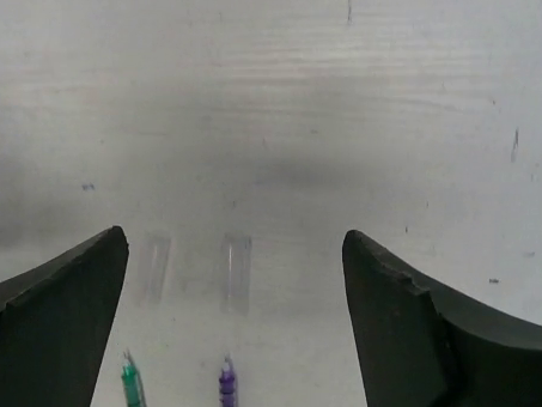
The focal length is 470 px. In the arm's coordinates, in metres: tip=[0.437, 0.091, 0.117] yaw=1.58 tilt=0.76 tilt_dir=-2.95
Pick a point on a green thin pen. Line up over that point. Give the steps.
Green thin pen: pixel (131, 378)
Spot straight below the gripper: (273, 193)
Offset right in the picture ≈ -0.083 m
Offset up in the picture ≈ -0.113 m
Picture right, in the arm's axes = (cos(yaw), sin(yaw)) = (cos(1.58), sin(1.58)) = (-0.009, 1.000)
Picture up, in the arm's axes = (-sin(yaw), cos(yaw)) = (-1.000, -0.009)
Move = offset right × picture right + offset up × picture up = -0.083 × (-0.009, 1.000) + (-0.113) × (-1.000, -0.009) = (0.114, -0.082) m
Goal = tip + move = (0.437, 0.091) + (0.114, -0.082) = (0.551, 0.009) m
Length of the move = √(0.114² + (-0.082)²) = 0.140 m
Lined up before moving (within 0.02 m)? 0.140 ≥ 0.02, so no
